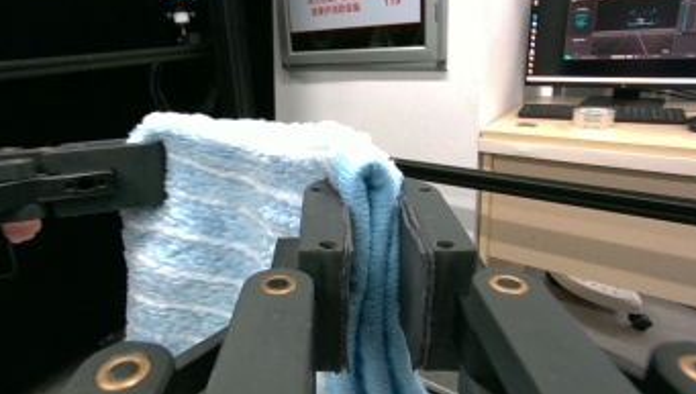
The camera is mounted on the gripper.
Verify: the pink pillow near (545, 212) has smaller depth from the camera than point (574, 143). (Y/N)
no pink pillow in view
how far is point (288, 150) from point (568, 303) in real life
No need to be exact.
around 1.8 m
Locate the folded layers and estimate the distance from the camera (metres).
(372, 248), 0.1 m
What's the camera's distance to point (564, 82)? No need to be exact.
around 1.5 m
